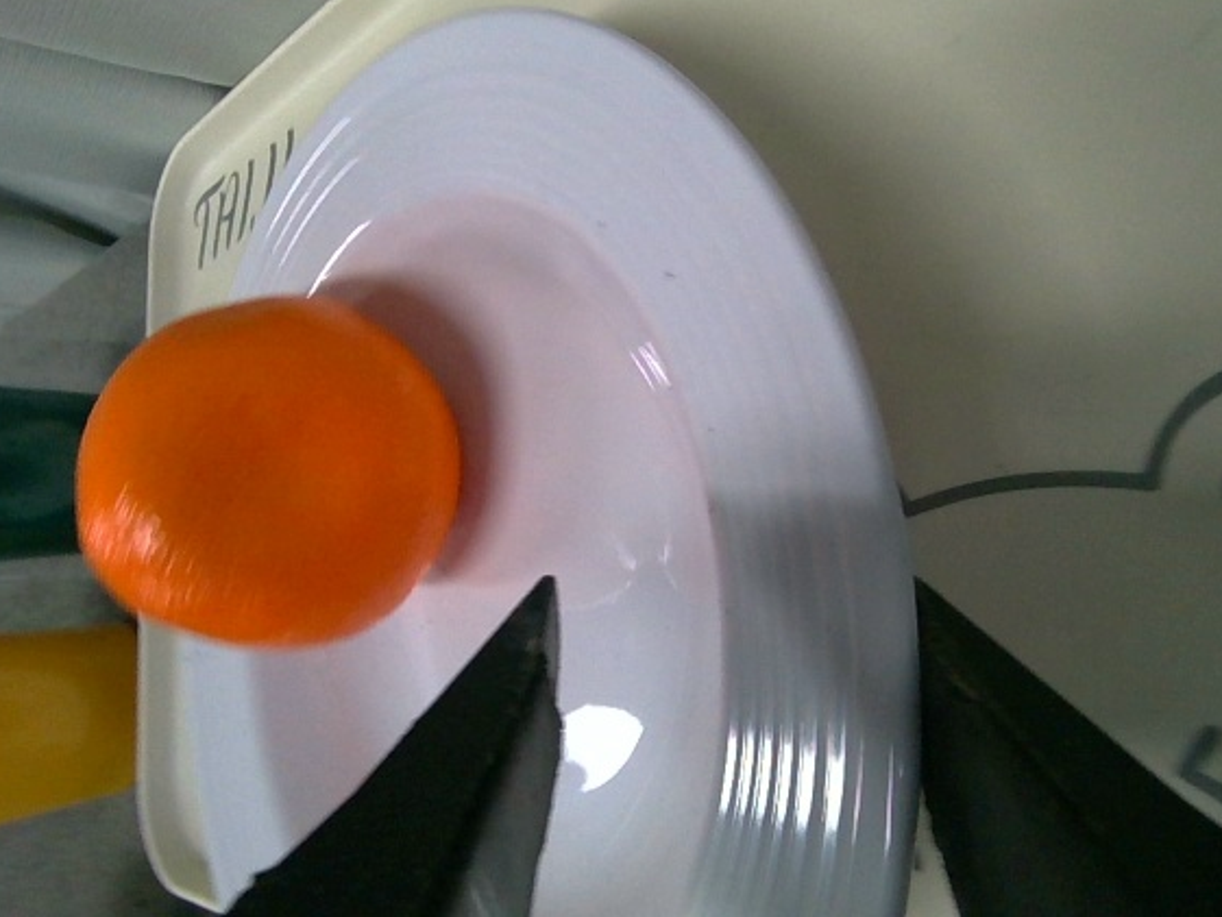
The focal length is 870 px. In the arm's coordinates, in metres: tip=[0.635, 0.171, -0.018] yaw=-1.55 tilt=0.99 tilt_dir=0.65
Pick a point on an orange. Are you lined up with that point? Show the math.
Orange: pixel (269, 460)
Spot straight below the gripper: (756, 599)
Offset right in the picture ~ -0.080 m
Offset up in the picture ~ 0.022 m
Picture right, in the arm's axes = (cos(yaw), sin(yaw)) = (cos(-1.55), sin(-1.55)) = (0.021, -1.000)
Picture up, in the arm's axes = (-sin(yaw), cos(yaw)) = (1.000, 0.021)
Move = offset right * picture right + offset up * picture up = -0.080 * (0.021, -1.000) + 0.022 * (1.000, 0.021) = (0.020, 0.080) m
Target = tip + move = (0.635, 0.171) + (0.020, 0.080) = (0.655, 0.251) m
Distance to move = sqrt(0.020**2 + 0.080**2) = 0.082 m
Lined up (within 0.02 m)? 0.082 >= 0.02, so no
